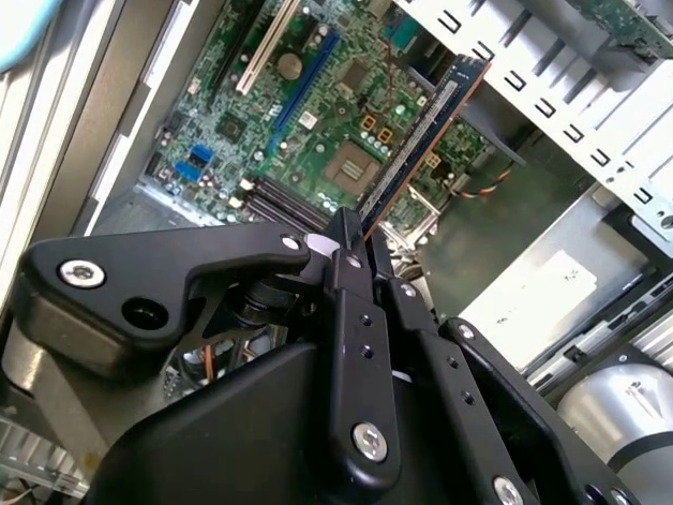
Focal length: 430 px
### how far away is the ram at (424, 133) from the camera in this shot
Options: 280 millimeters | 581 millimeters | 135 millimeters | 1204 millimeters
135 millimeters

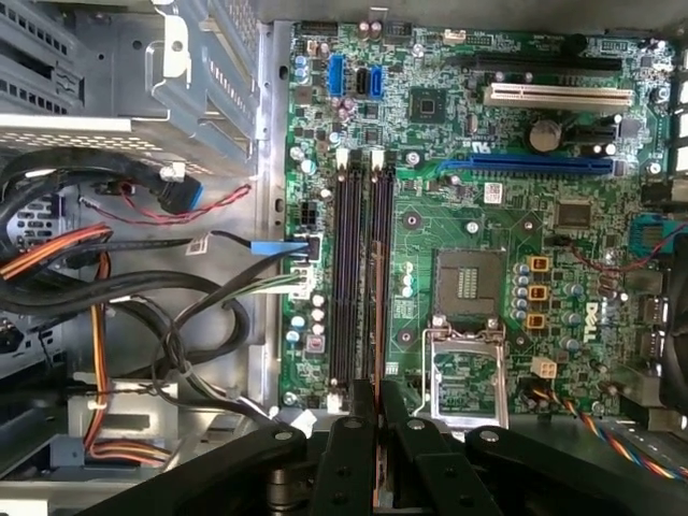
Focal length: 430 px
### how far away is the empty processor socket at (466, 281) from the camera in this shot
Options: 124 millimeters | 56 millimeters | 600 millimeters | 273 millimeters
273 millimeters

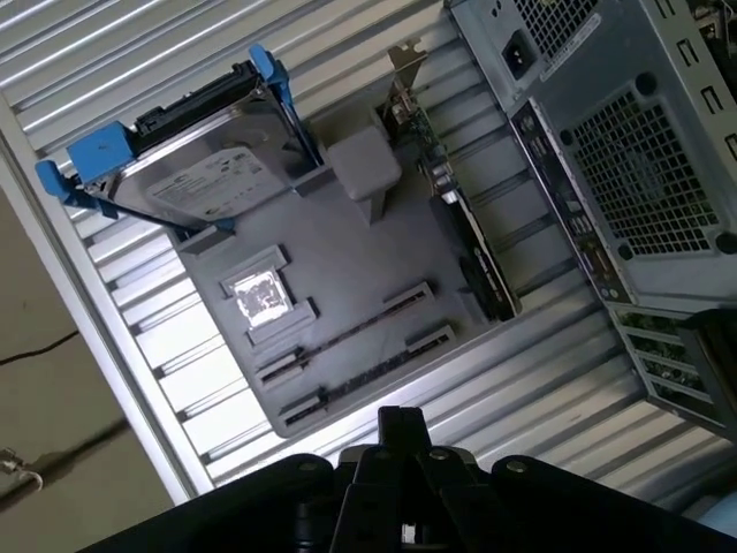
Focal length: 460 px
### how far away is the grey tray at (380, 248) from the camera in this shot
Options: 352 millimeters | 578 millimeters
352 millimeters

